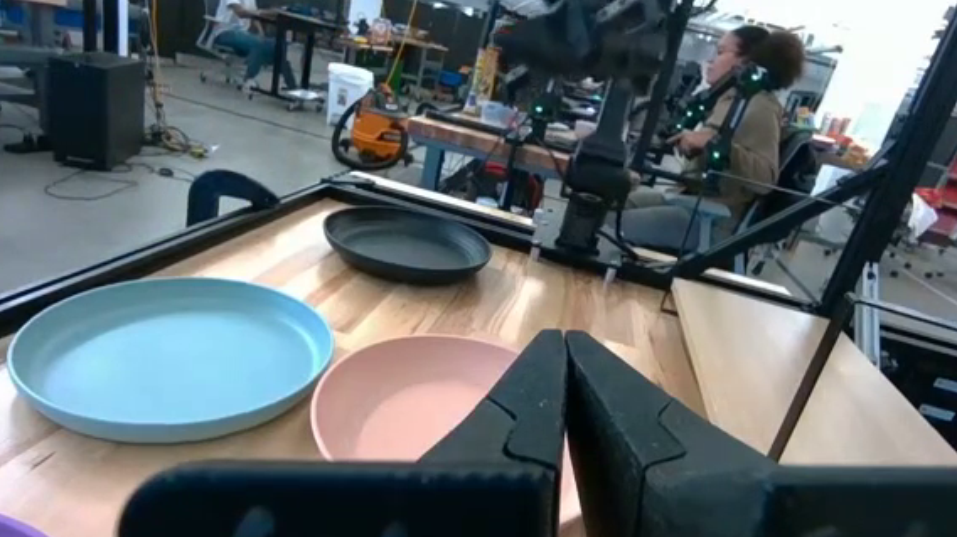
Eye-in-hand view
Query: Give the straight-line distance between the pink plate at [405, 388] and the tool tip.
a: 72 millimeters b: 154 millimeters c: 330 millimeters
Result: c: 330 millimeters
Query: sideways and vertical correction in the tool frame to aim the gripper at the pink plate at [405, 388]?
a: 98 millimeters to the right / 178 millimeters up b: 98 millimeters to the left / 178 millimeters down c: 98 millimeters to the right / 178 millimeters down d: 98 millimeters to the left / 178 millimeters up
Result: b: 98 millimeters to the left / 178 millimeters down
